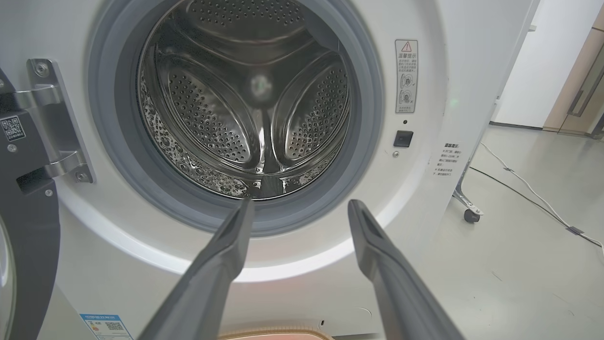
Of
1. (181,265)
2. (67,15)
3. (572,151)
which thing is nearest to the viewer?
(67,15)

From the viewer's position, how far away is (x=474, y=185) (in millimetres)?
1246

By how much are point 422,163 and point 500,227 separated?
967 millimetres

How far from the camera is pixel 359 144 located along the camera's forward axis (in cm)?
28.3

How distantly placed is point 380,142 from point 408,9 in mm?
135

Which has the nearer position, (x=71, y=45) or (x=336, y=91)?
(x=71, y=45)

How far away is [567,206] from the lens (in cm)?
114.6

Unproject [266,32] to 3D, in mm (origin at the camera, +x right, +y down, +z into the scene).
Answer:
(-75, -295, 522)

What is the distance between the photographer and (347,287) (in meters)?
0.383

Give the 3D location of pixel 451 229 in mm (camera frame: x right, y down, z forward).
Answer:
(584, 234, 896)

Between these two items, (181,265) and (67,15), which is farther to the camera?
(181,265)

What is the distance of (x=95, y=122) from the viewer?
0.842 ft

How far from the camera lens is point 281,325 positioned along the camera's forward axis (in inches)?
16.91

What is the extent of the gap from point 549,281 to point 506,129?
2.486 metres

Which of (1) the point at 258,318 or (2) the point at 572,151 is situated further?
(2) the point at 572,151

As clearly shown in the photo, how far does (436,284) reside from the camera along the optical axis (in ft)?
2.192

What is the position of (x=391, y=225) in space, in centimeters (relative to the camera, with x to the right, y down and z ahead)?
(12.3, 7.7, 31.9)

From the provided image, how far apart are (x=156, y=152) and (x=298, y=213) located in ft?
0.697

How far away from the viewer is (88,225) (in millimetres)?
280

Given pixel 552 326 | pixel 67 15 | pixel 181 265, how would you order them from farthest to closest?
1. pixel 552 326
2. pixel 181 265
3. pixel 67 15

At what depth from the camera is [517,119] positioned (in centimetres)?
260.5

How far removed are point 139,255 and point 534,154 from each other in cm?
262.5

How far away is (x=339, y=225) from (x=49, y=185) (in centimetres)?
33.5
